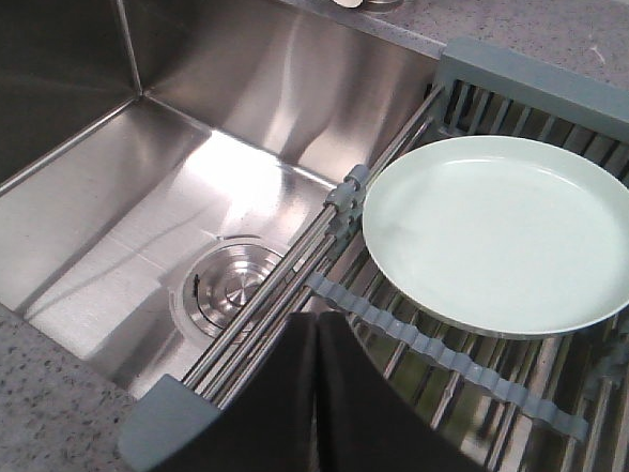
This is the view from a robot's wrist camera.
The depth of the spot at (x=567, y=194) is 14 inches.
The depth of the spot at (x=617, y=379) is 11 inches.
Measured from the camera, the farther of the spot at (x=523, y=48) and the spot at (x=47, y=152) is the spot at (x=47, y=152).
